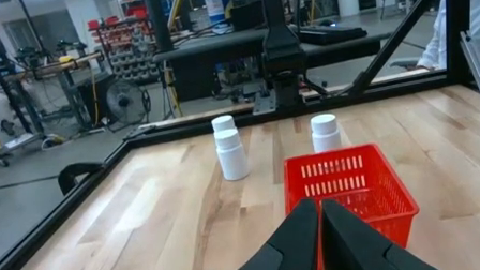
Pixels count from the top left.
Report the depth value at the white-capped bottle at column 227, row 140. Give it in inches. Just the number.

20.2

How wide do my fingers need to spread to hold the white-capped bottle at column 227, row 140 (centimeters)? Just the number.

4.0

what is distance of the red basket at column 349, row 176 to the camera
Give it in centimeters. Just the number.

41.9

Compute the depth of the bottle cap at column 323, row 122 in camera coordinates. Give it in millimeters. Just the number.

480

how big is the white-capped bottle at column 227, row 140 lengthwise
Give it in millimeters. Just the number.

78

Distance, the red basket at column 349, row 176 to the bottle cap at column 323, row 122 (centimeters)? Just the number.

9.6

